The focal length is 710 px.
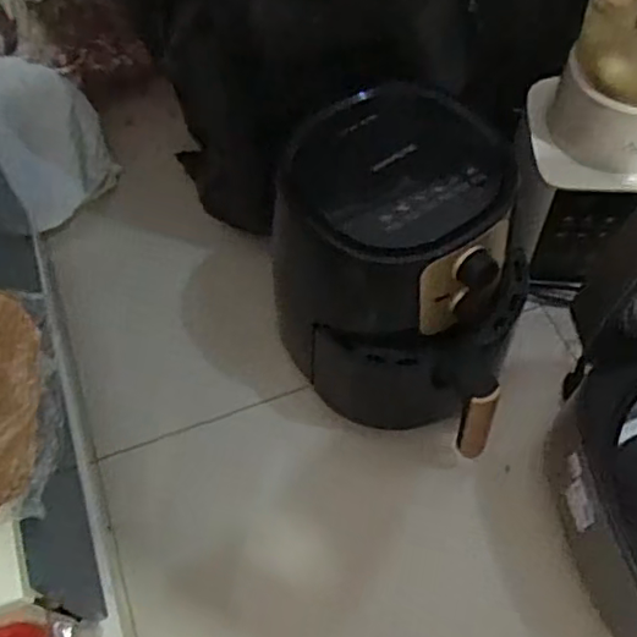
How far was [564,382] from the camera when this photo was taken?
0.882 m

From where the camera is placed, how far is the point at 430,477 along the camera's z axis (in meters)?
0.841

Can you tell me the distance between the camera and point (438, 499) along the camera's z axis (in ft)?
2.727

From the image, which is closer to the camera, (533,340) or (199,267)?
(533,340)

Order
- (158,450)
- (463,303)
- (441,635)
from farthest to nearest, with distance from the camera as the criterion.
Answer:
(158,450)
(441,635)
(463,303)

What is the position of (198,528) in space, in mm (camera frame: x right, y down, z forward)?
(-139, 244, 821)

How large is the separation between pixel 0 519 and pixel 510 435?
56.8cm

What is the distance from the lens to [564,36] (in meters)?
0.825

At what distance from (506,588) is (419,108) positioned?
529mm

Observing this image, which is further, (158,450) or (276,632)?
(158,450)

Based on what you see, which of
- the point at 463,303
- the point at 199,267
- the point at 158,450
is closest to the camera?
the point at 463,303

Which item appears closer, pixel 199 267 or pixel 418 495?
pixel 418 495

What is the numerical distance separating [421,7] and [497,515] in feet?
1.837

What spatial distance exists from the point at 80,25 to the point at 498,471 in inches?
34.67

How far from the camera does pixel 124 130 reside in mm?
1142

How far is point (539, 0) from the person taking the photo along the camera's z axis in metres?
0.782

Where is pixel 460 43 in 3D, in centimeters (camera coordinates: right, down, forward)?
(15.6, -30.3, 79.8)

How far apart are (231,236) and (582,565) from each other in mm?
626

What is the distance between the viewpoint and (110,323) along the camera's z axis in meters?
0.912

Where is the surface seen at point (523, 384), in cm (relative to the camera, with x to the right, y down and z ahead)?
(25.1, 8.1, 87.8)

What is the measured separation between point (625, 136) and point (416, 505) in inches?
18.29

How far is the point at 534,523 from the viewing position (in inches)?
32.13

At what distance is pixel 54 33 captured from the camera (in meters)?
1.080
